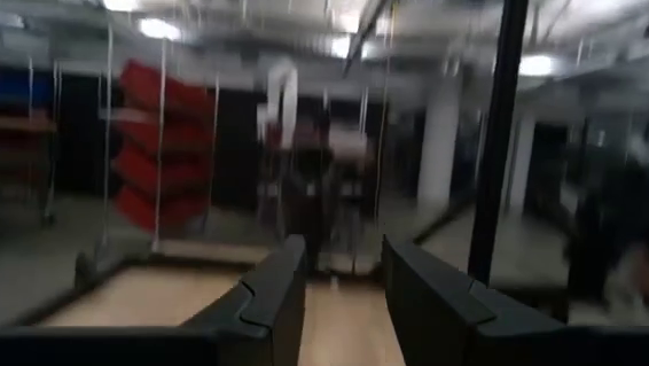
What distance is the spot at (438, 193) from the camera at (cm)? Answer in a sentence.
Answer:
The spot at (438, 193) sits about 463 centimetres away.
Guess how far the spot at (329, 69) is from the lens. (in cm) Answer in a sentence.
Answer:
I'd say 425 centimetres.
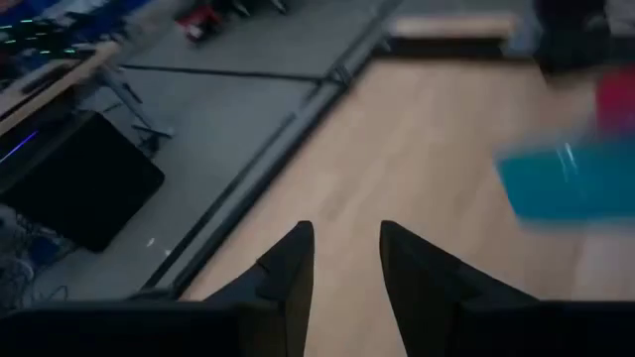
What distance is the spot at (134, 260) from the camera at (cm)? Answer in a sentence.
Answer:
The spot at (134, 260) sits about 175 centimetres away.
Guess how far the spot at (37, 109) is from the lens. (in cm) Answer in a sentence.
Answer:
I'd say 180 centimetres.
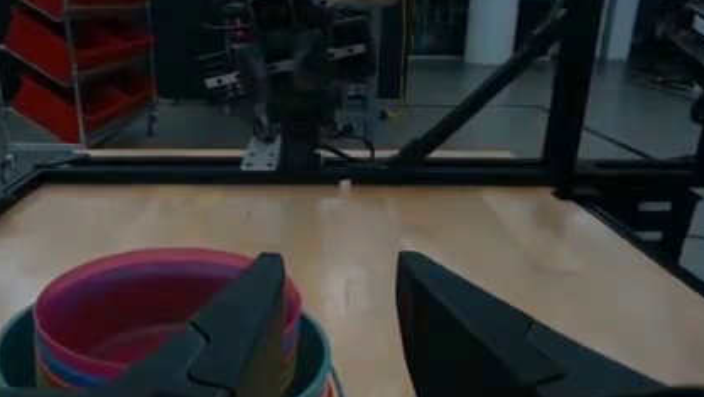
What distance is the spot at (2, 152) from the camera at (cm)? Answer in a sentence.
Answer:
The spot at (2, 152) sits about 335 centimetres away.
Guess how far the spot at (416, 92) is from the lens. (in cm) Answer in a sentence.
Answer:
I'd say 512 centimetres.
